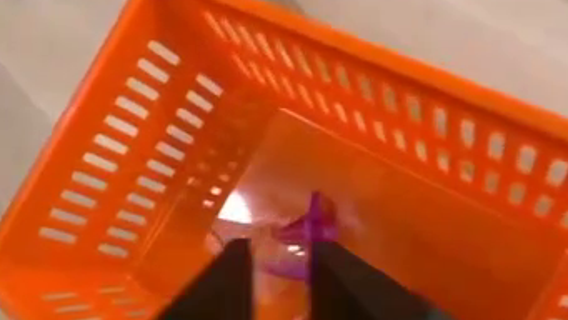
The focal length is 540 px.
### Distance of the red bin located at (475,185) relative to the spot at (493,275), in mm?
26

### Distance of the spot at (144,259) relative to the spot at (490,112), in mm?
135

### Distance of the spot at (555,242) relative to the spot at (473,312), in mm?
29

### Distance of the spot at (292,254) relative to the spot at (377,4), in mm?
93

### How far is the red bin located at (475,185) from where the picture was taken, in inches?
6.2

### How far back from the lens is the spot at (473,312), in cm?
15.8

